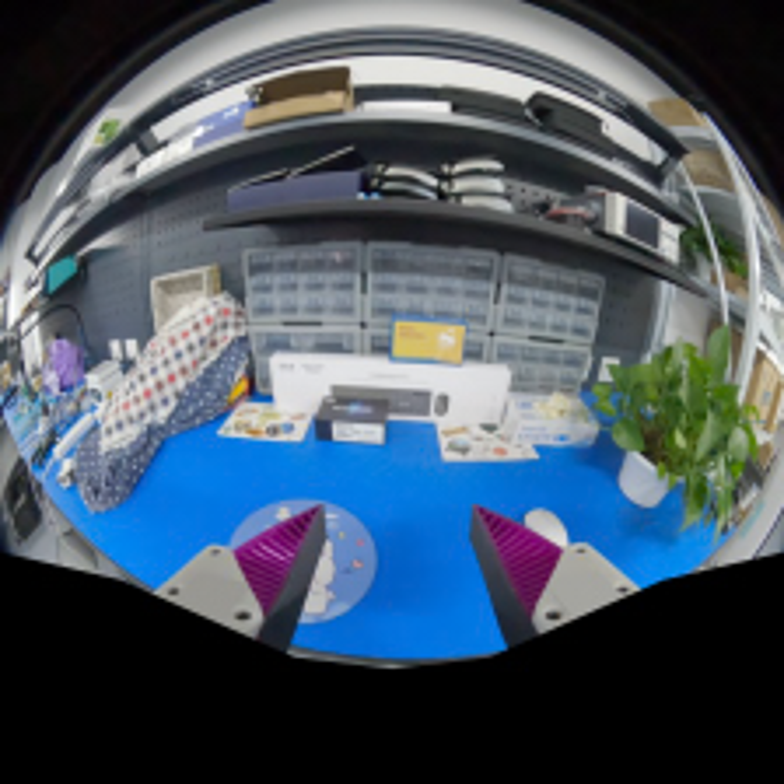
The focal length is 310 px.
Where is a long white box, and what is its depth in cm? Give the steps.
Position in the image: (477, 393)
Endpoints: (273, 380), (507, 396)
Span in the image = sqrt((507 - 273)^2 + (396 - 380)^2) = 235 px
True span ≈ 52.9 cm
Depth = focal length * true span / span in the image = 310 * 52.9 / 235 = 69.8 cm
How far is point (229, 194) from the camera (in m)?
0.476
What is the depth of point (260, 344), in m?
0.696
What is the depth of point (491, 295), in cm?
61.5
